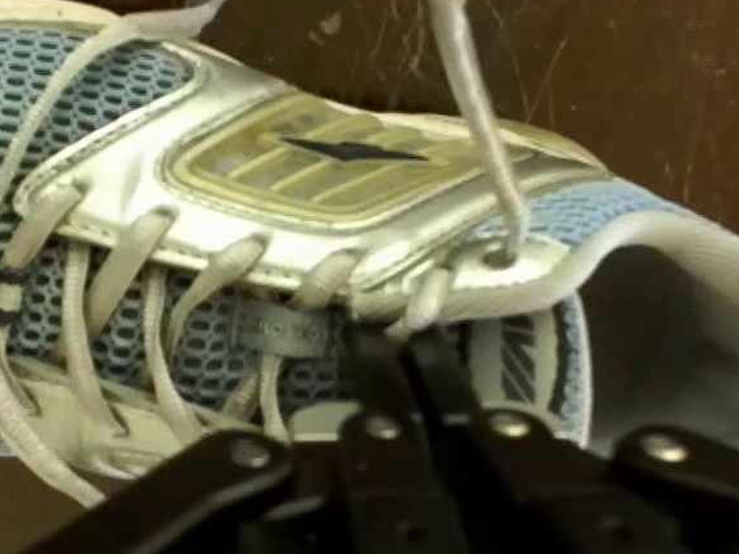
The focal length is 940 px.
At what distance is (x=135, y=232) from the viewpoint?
16.9cm

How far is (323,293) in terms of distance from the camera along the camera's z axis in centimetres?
16.9

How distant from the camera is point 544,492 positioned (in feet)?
0.360

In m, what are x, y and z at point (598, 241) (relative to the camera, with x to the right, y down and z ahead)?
(0.040, -0.007, 0.178)

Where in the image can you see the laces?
(127, 270)

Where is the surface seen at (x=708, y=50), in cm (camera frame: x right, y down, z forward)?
(11.5, -7.9, 34.8)

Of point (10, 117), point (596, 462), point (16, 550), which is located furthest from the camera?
point (16, 550)

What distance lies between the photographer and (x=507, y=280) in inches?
6.67

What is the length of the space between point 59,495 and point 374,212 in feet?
0.605

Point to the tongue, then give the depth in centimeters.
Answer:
[517,359], 17.7 centimeters

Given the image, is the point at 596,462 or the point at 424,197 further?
the point at 424,197

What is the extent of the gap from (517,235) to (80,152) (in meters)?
0.082

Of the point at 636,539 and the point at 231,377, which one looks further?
the point at 231,377

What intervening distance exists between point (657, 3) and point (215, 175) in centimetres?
21.2

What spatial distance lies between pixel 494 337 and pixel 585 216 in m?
0.029

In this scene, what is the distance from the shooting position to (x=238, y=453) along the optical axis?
0.386 feet

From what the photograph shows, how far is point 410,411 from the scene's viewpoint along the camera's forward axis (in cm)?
13.6

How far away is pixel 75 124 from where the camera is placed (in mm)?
175

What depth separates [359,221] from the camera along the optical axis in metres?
0.177
